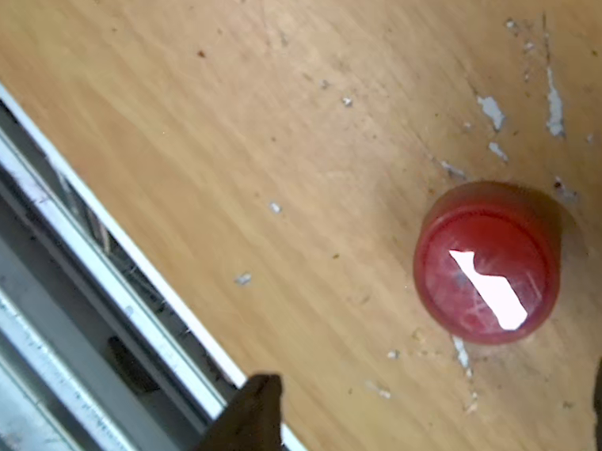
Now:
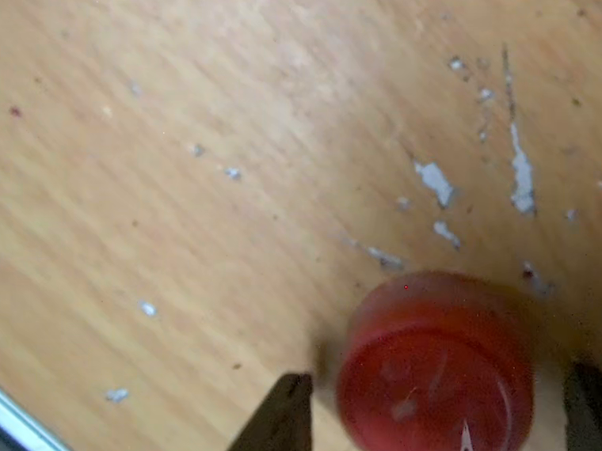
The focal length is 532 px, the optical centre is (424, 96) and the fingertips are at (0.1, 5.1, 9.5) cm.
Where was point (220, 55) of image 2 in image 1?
[346, 15]
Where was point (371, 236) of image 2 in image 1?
[443, 152]
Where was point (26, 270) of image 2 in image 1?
[191, 175]
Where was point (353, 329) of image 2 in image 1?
[426, 223]
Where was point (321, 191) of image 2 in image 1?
[410, 116]
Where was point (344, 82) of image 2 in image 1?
[430, 36]
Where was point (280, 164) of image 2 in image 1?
[381, 96]
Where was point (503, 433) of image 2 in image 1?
[537, 302]
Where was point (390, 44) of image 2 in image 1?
[464, 9]
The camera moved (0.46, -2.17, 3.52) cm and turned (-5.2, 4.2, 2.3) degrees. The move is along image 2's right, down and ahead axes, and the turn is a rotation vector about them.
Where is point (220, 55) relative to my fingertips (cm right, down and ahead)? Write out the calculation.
Match in image 1: (346, 15)
Lens distortion: small
Corrected for the turn = (346, 15) rotated by (5.2, -4.2, -2.3) degrees = (300, -33)
Parallax in y = -33 - 55 = -88 px
Pixels from centre = -33 - 96 = -129 px
Depth = (focal length · move down - pixels from centre · move ahead) / parallax = (532 · (-2.17) - (-129) · 3.52) / (-88) = (-1154.44 - (-454.08)) / (-88) = -700.36 / (-88) = 8.0 cm
Right of the camera = (x - centre x) · depth / focal length = (220 - 424) · 8.0 / 532 = -3.1 cm
Down from the camera = (y - centre y) · depth / focal length = (55 - 96) · 8.0 / 532 = -0.6 cm
From the fingertips = (right, down, depth) - fingertips = (-3.1, -0.6, 8.0) - (0.1, 5.1, 9.5) = (-3.2, -5.7, -1.5) cm
If I closed now, would that point be between the fingertips? no
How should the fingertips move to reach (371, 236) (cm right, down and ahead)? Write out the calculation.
Match in image 1: (443, 152)
Lens distortion: small
Corrected for the turn = (443, 152) rotated by (5.2, -4.2, -2.3) degrees = (405, 103)
Parallax in y = 103 - 236 = -133 px
Pixels from centre = 103 - 96 = 7 px
Depth = (focal length · move down - pixels from centre · move ahead) / parallax = (532 · (-2.17) - 7 · 3.52) / (-133) = (-1154.44 - 24.64) / (-133) = -1179.08 / (-133) = 8.9 cm
Right of the camera = (x - centre x) · depth / focal length = (371 - 424) · 8.9 / 532 = -0.9 cm
Down from the camera = (y - centre y) · depth / focal length = (236 - 96) · 8.9 / 532 = 2.3 cm
From the fingertips = (right, down, depth) - fingertips = (-0.9, 2.3, 8.9) - (0.1, 5.1, 9.5) = (-1.0, -2.8, -0.6) cm
If I closed now, would that point be between the fingertips? no
